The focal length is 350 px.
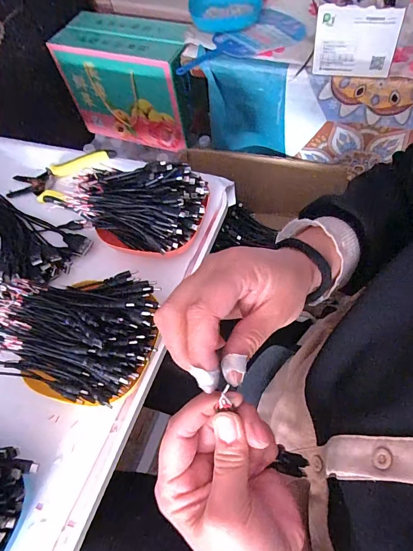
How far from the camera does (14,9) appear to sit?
2.777 feet

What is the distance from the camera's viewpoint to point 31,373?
1.210 ft

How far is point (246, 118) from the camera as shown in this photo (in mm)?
741

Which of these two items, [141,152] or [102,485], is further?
[141,152]

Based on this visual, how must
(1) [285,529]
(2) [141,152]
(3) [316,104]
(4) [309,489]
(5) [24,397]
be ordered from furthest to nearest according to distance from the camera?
(2) [141,152] > (3) [316,104] > (5) [24,397] > (4) [309,489] > (1) [285,529]

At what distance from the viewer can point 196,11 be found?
0.70 meters

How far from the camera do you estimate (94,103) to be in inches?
37.98

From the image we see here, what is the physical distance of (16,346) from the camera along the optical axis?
1.244ft

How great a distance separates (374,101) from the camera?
0.60m

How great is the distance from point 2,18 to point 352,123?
2.600ft

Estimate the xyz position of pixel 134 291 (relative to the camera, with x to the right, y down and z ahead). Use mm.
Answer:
(-77, 19, 388)

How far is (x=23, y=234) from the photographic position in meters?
0.50

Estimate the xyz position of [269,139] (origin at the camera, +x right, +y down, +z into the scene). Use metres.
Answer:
(0.137, -0.291, 0.766)

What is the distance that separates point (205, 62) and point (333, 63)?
0.734 feet

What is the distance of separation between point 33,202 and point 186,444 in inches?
18.32

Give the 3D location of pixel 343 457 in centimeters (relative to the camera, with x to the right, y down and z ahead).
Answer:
(8.9, 11.8, 21.4)

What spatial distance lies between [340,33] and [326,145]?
20.4 centimetres

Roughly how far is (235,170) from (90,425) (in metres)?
0.64

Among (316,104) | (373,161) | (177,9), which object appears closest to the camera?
(316,104)

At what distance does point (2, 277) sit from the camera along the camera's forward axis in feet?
1.43

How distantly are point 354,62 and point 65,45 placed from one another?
0.66m

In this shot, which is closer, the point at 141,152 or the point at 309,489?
the point at 309,489

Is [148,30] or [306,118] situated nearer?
[306,118]
